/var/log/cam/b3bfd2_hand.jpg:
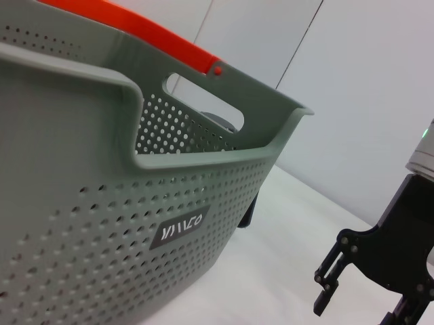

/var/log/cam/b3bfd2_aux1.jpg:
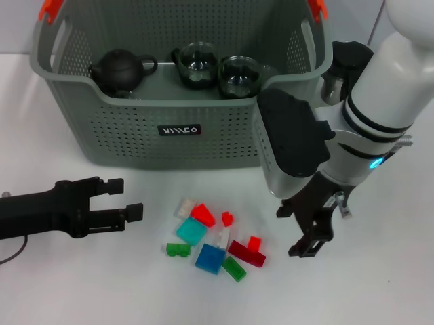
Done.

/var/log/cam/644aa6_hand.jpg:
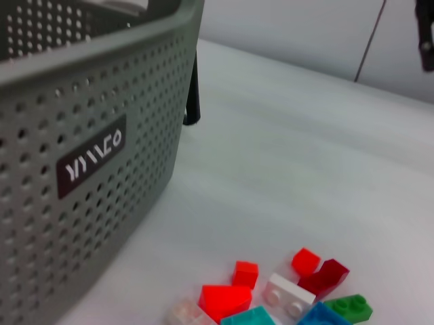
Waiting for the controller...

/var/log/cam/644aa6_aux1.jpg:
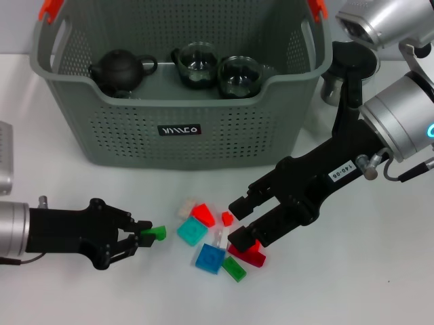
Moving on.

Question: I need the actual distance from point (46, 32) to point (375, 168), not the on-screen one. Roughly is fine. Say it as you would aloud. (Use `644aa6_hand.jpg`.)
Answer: Thirty-eight centimetres

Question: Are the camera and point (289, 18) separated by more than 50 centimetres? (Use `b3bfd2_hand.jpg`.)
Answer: Yes

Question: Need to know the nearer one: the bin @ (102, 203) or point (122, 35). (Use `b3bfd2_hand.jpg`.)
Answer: The bin @ (102, 203)

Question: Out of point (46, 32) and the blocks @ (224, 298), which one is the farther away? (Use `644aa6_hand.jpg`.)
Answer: Point (46, 32)

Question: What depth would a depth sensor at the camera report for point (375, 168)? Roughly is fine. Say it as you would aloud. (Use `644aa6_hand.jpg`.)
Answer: Forty-eight centimetres

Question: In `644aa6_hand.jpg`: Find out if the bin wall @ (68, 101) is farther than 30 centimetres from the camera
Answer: No

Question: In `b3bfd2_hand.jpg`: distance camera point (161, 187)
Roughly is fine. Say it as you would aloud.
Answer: Twenty-two centimetres

